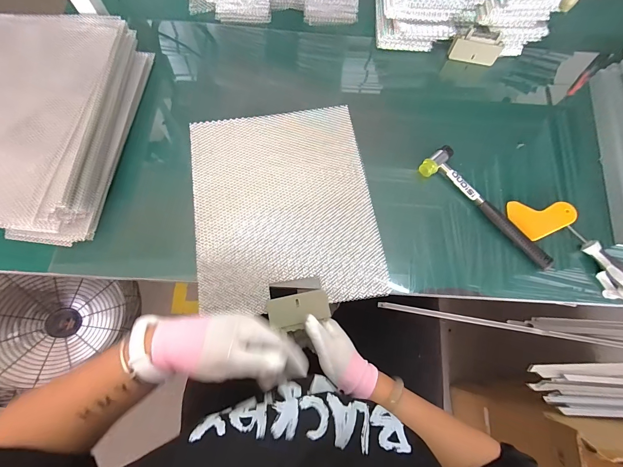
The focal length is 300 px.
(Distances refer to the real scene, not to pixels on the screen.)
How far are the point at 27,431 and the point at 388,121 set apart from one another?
1.21m

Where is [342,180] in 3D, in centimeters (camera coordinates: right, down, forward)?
(5.0, -8.7, 49.4)

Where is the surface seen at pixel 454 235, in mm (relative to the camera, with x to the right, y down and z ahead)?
(453, 7, 961)

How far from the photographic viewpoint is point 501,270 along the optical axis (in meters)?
0.72

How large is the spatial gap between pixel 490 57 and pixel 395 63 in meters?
0.18

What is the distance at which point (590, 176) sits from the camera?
21.75 inches

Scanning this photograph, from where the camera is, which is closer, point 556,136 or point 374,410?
point 374,410

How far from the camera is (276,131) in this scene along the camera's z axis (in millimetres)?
518

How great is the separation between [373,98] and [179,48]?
0.68 m

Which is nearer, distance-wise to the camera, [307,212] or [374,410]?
[374,410]

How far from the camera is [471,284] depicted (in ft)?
2.71

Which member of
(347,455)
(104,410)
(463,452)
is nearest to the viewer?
(347,455)

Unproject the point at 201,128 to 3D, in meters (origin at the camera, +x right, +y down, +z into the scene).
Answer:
(-0.184, -0.176, 0.508)

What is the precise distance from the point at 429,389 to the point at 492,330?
549mm

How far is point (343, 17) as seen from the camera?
601 millimetres

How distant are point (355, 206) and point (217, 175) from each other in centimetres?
22.6

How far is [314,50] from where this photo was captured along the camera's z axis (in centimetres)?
67.0

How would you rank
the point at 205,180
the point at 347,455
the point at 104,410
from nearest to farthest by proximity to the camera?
the point at 347,455
the point at 104,410
the point at 205,180

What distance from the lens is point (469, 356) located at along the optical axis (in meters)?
1.05

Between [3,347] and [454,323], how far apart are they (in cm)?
135.6

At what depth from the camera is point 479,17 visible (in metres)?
0.56

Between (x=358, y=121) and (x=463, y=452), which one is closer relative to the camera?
(x=463, y=452)

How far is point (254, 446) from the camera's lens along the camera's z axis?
0.788ft
